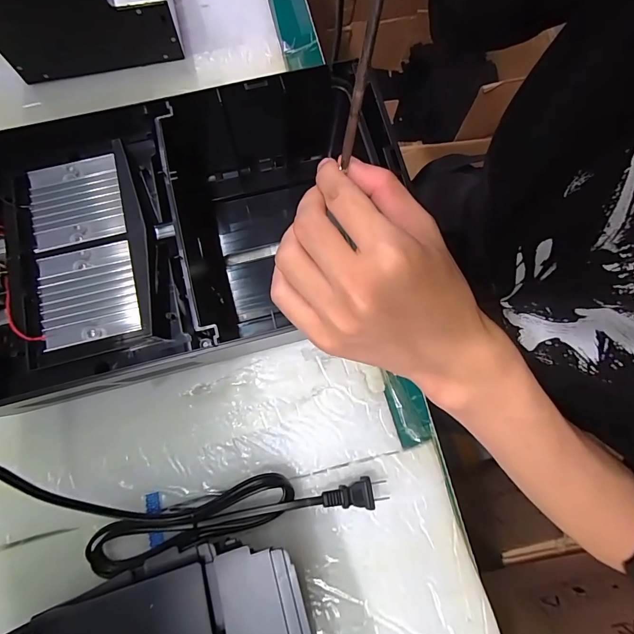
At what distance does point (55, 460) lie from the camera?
34.3 centimetres

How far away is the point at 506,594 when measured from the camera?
0.590 metres

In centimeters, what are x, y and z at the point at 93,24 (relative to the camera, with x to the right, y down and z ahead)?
(-22.7, -29.7, 33.9)

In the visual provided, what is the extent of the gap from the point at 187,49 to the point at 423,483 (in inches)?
20.86

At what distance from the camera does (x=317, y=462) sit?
1.197ft

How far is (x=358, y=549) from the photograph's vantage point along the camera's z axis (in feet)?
1.175

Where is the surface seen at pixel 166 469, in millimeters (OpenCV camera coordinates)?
(-137, 133, 354)

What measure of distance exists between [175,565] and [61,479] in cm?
13.8

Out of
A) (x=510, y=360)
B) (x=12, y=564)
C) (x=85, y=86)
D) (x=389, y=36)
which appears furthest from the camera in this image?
(x=389, y=36)

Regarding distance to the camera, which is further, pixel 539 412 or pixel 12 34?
pixel 12 34

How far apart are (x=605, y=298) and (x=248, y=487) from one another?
0.288m

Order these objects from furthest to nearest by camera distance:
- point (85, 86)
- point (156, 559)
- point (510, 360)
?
1. point (85, 86)
2. point (156, 559)
3. point (510, 360)

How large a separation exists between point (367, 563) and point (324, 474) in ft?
0.257

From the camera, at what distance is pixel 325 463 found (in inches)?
14.39

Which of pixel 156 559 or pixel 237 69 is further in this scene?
pixel 237 69

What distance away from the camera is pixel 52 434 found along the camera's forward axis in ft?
1.121

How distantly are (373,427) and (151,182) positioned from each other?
0.295 m

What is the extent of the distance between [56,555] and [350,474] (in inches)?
10.18

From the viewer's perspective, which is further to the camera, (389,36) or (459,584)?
(389,36)

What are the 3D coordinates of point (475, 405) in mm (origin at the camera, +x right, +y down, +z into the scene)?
(84, 45, 215)

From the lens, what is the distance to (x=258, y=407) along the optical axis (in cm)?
36.7

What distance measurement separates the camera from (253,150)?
1.218ft

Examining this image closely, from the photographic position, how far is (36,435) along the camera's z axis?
33.8cm
